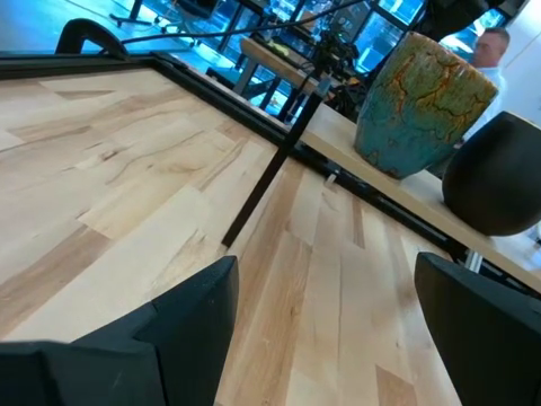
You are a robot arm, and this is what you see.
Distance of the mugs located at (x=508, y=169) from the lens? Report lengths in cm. 33.0 cm
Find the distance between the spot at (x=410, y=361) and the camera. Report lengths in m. 0.387 m
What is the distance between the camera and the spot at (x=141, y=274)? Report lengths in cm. 29.8 cm
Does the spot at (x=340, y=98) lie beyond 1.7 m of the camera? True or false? False
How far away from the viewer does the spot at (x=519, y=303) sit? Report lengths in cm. 6.8 cm
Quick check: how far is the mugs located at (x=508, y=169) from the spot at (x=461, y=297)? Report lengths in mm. 315 mm
